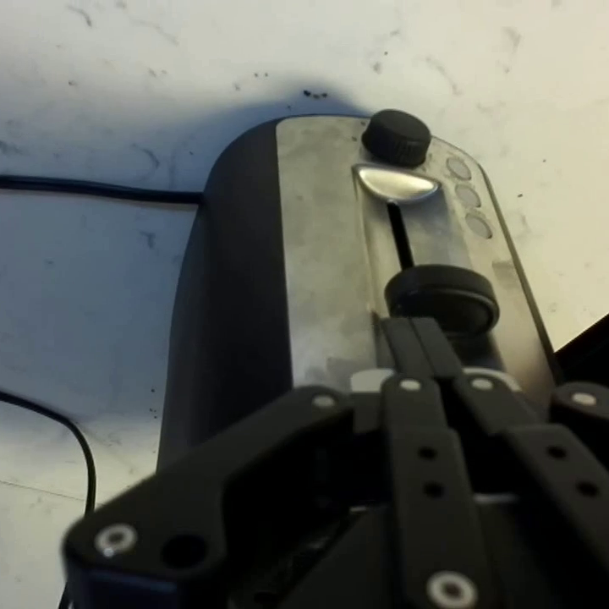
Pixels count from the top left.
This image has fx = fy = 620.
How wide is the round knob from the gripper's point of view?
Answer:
0.027 meters.
